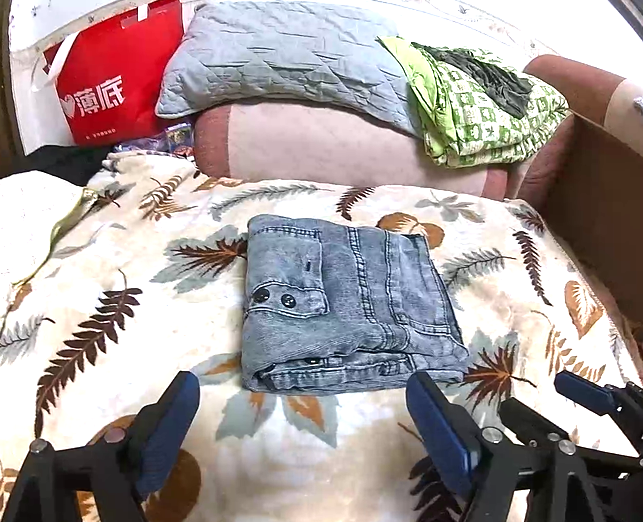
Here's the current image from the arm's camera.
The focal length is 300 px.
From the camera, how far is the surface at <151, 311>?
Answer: ~28.9 centimetres
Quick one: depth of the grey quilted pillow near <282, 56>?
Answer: ~50.6 centimetres
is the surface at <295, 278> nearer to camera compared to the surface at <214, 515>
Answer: no
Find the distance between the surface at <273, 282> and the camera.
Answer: ~26.0 centimetres
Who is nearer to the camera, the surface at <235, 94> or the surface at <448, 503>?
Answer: the surface at <448, 503>
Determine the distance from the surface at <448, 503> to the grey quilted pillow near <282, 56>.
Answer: ~73.5 centimetres
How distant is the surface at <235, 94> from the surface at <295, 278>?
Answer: ~50.3 centimetres
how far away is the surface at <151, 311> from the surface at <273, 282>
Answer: ~15.4 centimetres
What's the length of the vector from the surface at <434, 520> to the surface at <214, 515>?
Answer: ~17.3 centimetres
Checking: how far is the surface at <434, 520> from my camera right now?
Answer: ~15.4 centimetres
